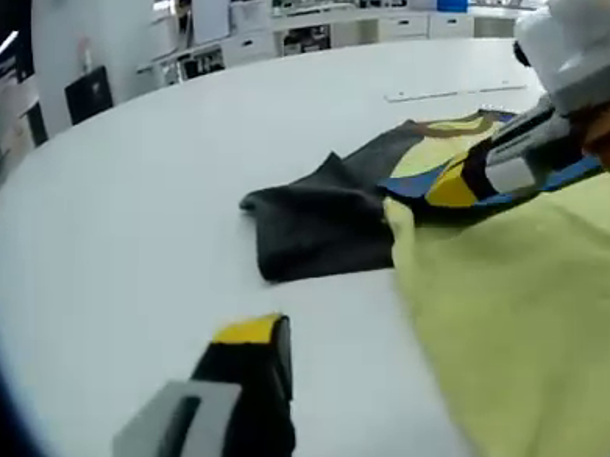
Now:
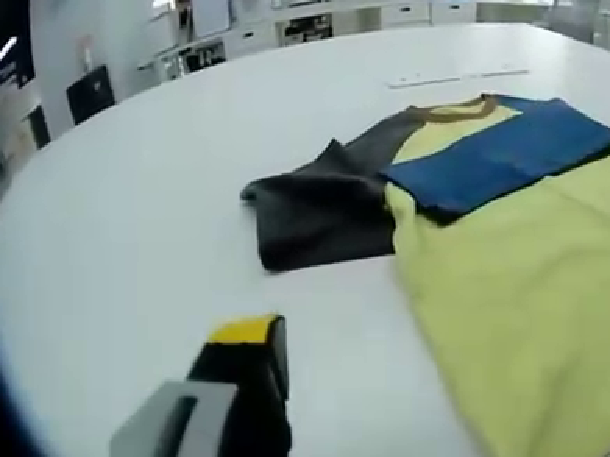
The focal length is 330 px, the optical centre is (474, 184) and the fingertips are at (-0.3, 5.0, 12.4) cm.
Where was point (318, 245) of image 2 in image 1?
[318, 257]
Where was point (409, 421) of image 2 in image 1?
[407, 429]
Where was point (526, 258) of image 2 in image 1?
[523, 272]
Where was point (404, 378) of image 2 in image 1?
[403, 387]
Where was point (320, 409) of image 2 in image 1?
[323, 414]
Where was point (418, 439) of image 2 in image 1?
[416, 446]
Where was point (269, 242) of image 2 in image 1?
[268, 253]
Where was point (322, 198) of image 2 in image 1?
[321, 211]
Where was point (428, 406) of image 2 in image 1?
[425, 414]
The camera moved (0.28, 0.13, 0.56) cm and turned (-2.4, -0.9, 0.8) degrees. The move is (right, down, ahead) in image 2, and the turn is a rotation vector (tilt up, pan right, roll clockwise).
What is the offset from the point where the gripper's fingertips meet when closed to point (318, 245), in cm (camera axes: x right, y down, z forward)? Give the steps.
Same point in image 1: (318, 257)
Lens distortion: too large to triangulate
Depth by eye ≈ 24.4 cm
Right of the camera ≈ -12.7 cm
Down from the camera ≈ 5.0 cm
From the fingertips = (right, down, depth) - fingertips = (-12.7, 5.0, 24.4) - (-0.3, 5.0, 12.4) = (-12.4, 0.0, 12.0) cm
Between the fingers? no
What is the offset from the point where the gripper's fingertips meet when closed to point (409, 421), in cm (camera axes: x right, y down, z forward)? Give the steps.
Same point in image 1: (407, 429)
Lens distortion: too large to triangulate
Depth by eye ≈ 14.3 cm
Right of the camera ≈ -3.5 cm
Down from the camera ≈ 13.0 cm
From the fingertips = (right, down, depth) - fingertips = (-3.5, 13.0, 14.3) - (-0.3, 5.0, 12.4) = (-3.2, 8.0, 1.9) cm
Between the fingers? no
